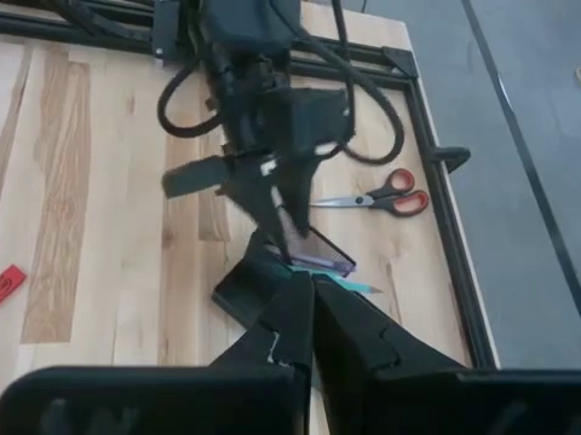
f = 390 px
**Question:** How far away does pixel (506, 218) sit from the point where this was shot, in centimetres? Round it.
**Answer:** around 189 centimetres

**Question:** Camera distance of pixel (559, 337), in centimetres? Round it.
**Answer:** around 170 centimetres

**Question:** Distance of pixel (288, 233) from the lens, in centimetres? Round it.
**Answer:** around 35 centimetres

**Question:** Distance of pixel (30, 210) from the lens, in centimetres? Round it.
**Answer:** around 43 centimetres

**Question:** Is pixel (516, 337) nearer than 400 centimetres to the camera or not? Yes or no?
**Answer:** yes

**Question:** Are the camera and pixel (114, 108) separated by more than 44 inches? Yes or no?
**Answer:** no

